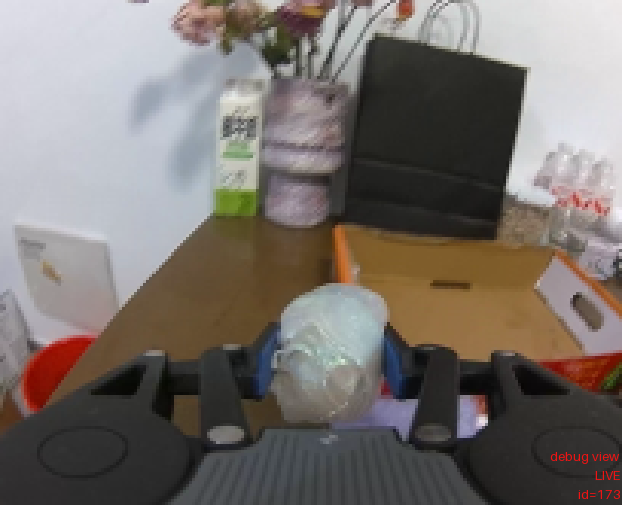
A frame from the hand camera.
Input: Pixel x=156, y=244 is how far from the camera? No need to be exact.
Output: Depth: 77cm.
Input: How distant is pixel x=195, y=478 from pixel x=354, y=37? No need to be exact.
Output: My estimate is 65cm.
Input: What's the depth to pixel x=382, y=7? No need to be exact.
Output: I'd estimate 50cm.
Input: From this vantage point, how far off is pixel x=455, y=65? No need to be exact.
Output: The camera is 45cm from pixel x=455, y=65.
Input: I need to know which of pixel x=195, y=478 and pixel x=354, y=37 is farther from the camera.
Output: Pixel x=354, y=37 is the farther one.
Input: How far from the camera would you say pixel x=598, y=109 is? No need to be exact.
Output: About 50cm from the camera.
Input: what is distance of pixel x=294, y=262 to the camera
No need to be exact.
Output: It's roughly 48cm from the lens.
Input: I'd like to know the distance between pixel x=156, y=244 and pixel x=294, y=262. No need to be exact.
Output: About 45cm apart.
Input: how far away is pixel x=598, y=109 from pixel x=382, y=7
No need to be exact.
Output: Close to 49cm.
